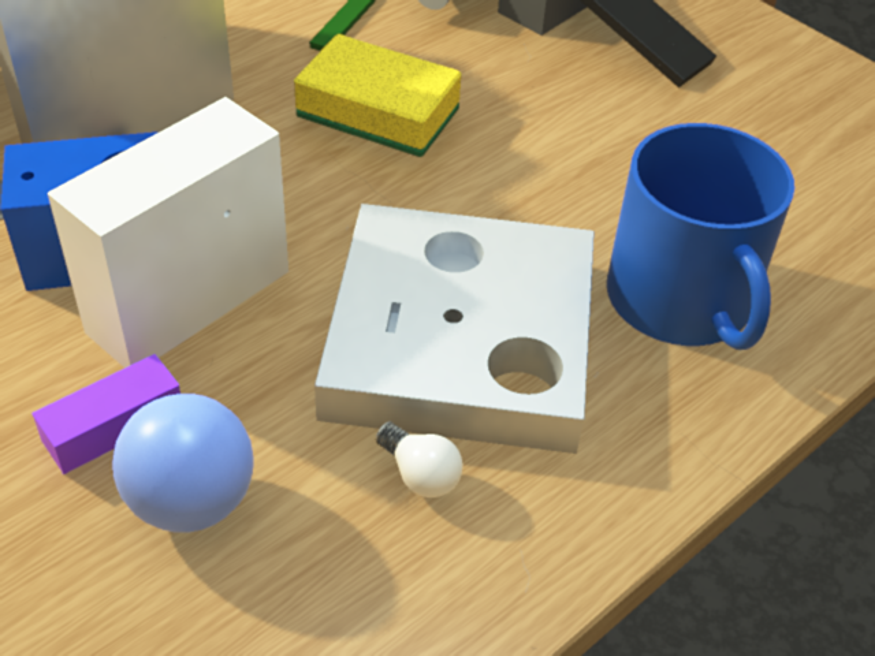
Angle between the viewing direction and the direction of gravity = 43°
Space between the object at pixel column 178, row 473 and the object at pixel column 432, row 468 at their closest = 6.5 cm
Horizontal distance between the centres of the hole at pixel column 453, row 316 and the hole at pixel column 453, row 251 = 5.1 cm
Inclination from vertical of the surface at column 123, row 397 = 90°
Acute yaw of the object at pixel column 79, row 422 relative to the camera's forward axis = 50°
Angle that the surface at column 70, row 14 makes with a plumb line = 0°
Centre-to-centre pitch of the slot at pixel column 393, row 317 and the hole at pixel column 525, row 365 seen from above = 7.8 cm
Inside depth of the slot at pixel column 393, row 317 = 0.9 cm
